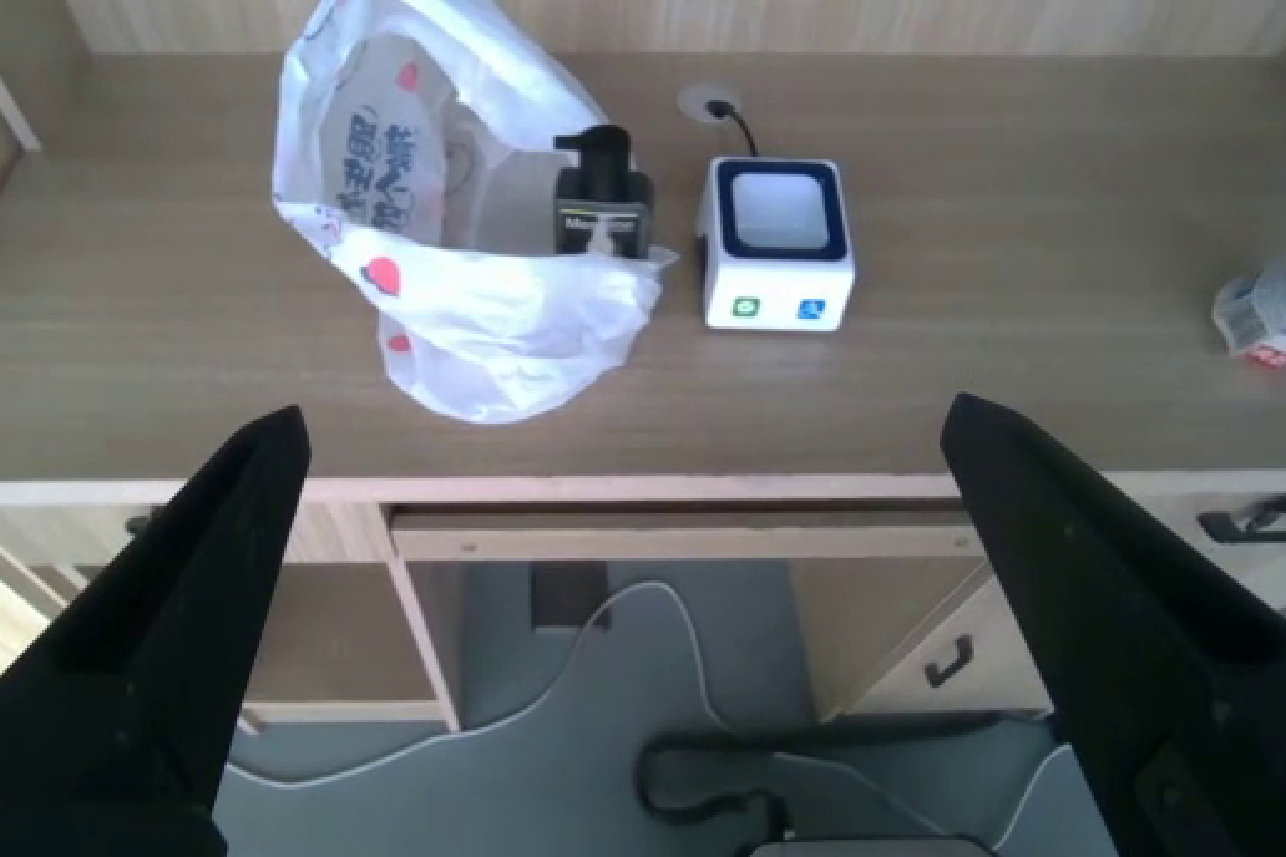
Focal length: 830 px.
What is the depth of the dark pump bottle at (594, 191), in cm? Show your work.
True size ≈ 6.0 cm
Endpoints: (557, 191), (651, 191)
Size in pixels = 651 - 557 = 94 px
Distance = focal length × true size / size in pixels = 830 × 6.0 / 94 = 53.0 cm
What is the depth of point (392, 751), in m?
1.127
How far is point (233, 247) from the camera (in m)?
0.636
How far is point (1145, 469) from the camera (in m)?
0.538
